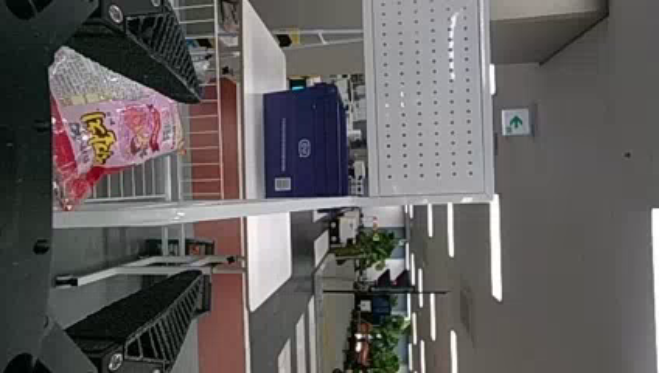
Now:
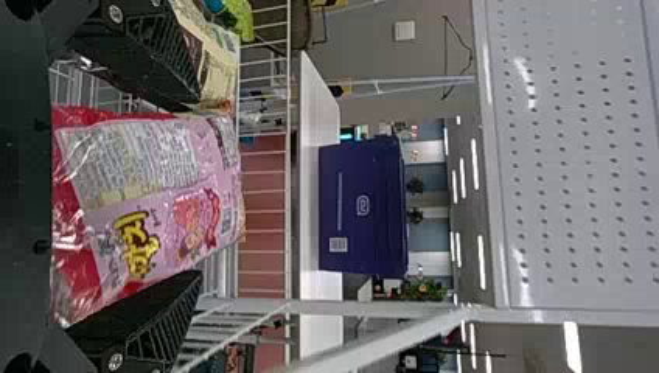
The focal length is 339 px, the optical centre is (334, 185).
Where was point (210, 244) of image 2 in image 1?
[154, 149]
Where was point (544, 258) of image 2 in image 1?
[403, 161]
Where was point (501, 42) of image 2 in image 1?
out of view
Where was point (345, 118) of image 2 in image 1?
[296, 69]
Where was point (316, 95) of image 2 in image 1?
[260, 43]
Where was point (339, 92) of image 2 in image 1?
[287, 42]
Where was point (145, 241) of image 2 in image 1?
[104, 134]
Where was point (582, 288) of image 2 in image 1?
[426, 181]
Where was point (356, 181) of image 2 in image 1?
[298, 125]
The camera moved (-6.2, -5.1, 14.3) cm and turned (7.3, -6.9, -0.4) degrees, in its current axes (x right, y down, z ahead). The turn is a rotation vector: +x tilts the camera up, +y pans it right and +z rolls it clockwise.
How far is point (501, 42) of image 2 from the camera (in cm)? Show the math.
Same point in image 1: out of view, so can't triangulate
Depth by eye: about 40.6 cm
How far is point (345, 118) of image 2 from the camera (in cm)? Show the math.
Same point in image 1: (296, 69)
Lens distortion: small
Without the rotation = (296, 69) rotated by (-7.3, 6.9, 0.4) degrees = (338, 116)
Disparity in x = 338 - 345 = -7 px, too small to triangulate
Depth by eye: about 268.3 cm
